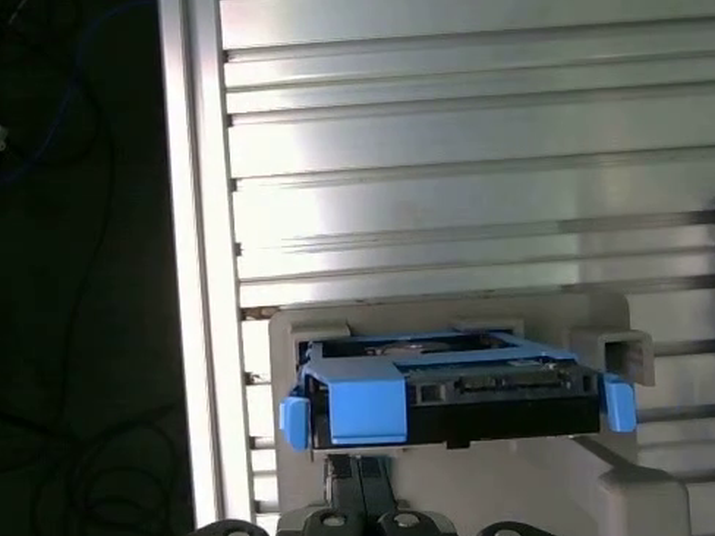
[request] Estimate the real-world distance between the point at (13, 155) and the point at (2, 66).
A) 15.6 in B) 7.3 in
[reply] B
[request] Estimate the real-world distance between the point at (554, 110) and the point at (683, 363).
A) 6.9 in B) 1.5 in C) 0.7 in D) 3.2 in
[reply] A
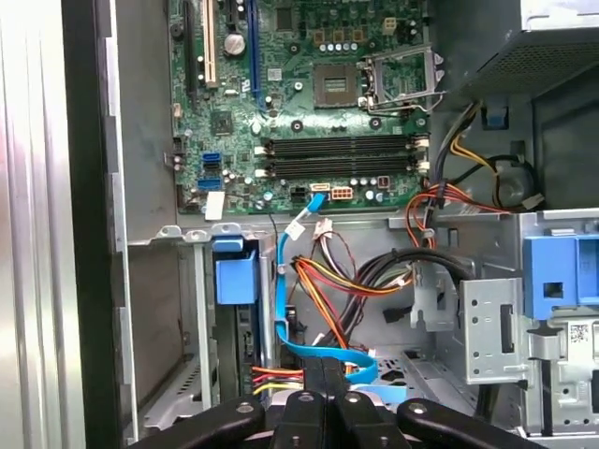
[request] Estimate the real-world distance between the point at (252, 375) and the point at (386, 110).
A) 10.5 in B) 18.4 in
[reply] A
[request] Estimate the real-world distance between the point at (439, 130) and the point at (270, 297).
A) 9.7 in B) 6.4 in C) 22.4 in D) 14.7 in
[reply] A
